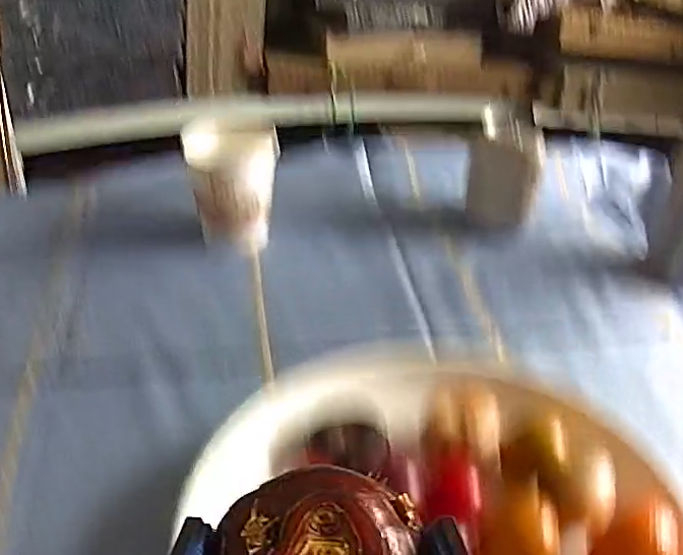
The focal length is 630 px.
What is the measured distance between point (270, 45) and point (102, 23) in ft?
1.261

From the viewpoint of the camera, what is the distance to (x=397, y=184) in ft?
1.929

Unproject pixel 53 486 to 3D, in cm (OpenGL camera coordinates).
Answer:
(-15.7, -10.9, -30.0)

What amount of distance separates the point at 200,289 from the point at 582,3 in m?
1.166

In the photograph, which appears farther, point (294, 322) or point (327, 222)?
point (327, 222)

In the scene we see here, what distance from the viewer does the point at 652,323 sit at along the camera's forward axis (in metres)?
0.446

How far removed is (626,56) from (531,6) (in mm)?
283

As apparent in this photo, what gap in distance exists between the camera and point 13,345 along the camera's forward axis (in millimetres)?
390

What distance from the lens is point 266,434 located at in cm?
30.4

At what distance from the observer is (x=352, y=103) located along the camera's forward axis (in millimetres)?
1341

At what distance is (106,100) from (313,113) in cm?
44.8

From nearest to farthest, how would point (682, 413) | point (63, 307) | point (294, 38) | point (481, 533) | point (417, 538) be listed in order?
1. point (417, 538)
2. point (481, 533)
3. point (682, 413)
4. point (63, 307)
5. point (294, 38)

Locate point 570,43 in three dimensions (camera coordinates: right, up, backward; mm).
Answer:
(488, 518, -1222)

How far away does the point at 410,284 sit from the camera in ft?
1.522

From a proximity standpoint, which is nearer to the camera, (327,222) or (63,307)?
(63,307)

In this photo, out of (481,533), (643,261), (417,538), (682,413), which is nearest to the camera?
(417,538)

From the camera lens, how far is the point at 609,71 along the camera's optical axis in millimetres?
1322

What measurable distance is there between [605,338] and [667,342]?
0.055 metres

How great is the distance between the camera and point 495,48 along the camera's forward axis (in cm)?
135.3

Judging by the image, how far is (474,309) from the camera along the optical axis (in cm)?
44.3

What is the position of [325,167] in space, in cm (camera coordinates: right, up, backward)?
(-1.5, 10.8, -60.4)

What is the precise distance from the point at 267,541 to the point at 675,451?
337mm

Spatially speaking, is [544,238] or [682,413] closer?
[682,413]
